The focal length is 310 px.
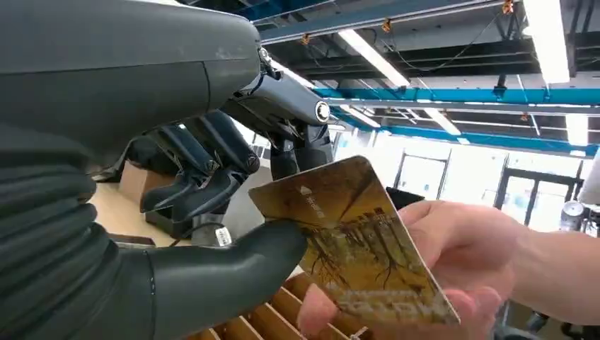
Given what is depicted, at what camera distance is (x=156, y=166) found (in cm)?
103.6

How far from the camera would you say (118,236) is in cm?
65.2

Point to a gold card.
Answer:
(354,241)
